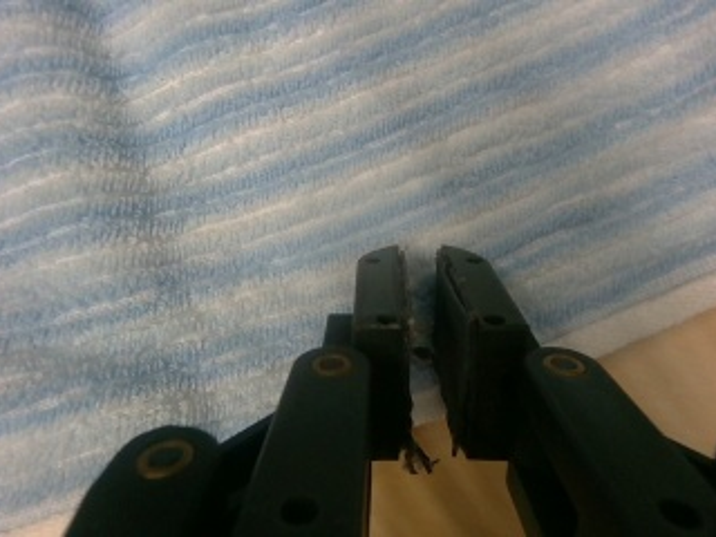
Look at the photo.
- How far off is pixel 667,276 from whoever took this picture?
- Approximately 11.9 centimeters
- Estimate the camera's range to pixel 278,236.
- Approximately 13.0 centimeters
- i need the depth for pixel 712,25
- Approximately 12.2 centimeters
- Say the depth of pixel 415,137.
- Approximately 12.8 centimeters
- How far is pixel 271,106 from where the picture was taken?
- Approximately 13.2 centimeters
